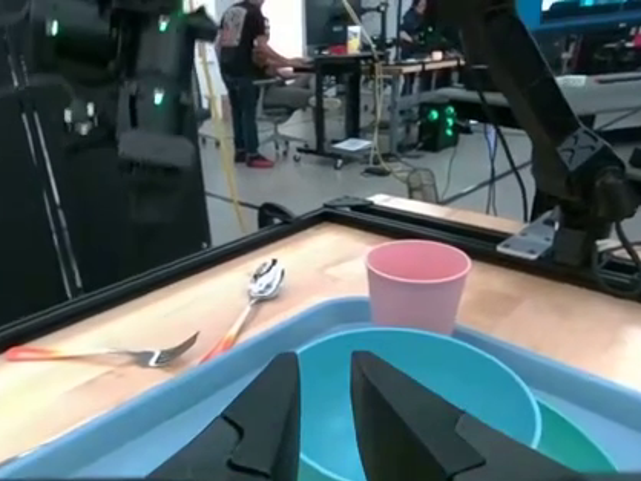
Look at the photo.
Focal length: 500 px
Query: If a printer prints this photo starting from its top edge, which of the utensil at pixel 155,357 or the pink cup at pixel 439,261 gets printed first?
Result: the pink cup
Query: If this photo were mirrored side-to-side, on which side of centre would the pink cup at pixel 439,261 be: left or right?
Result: left
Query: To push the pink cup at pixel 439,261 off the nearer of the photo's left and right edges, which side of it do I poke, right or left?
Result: left
